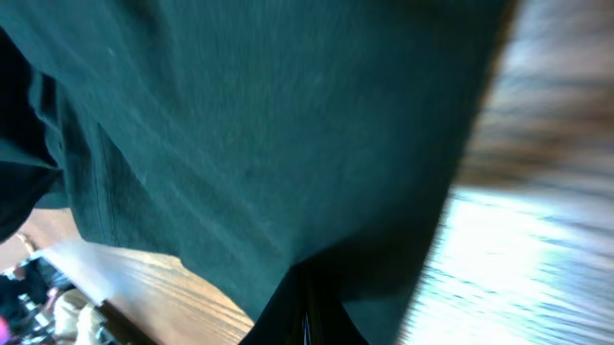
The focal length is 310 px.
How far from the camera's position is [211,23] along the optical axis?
11.4 centimetres

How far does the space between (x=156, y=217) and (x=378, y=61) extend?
0.679ft

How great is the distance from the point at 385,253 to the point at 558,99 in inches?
2.94

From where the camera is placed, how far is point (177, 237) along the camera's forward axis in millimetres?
219

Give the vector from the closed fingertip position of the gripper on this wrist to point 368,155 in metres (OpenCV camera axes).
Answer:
(0.021, -0.040, 0.008)

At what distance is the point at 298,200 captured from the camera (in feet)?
0.419

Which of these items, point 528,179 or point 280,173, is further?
point 280,173

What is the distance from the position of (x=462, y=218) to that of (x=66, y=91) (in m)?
0.271

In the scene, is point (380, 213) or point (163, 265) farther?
point (163, 265)

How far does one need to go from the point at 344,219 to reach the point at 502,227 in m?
0.052

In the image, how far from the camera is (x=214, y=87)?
128 mm

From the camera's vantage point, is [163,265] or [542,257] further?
[163,265]

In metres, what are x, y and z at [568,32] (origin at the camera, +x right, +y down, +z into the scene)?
(0.055, -0.029, 0.064)

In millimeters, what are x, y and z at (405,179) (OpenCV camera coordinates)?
(33, 3, 101)

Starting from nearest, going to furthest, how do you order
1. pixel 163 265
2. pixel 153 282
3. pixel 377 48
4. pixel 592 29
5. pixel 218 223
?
pixel 592 29 < pixel 377 48 < pixel 218 223 < pixel 163 265 < pixel 153 282

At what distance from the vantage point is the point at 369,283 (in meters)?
0.131

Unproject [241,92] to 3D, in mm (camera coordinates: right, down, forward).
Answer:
(-24, -31, 121)

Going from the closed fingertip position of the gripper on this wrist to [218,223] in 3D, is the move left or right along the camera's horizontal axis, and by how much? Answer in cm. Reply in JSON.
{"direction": "left", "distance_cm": 4.8}

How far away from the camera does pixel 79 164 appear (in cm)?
26.2

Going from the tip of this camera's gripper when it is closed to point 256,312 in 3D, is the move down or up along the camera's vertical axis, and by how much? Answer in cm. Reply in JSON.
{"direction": "down", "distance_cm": 5.4}

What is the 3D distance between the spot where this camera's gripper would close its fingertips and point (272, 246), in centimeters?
5.8

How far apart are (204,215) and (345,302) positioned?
0.092 meters

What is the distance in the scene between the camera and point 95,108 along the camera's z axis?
8.16 inches

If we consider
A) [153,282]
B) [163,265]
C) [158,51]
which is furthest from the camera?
[153,282]

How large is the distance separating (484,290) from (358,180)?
5.5cm

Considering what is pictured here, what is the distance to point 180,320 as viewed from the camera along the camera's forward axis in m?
0.316

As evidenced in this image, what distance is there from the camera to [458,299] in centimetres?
11.0
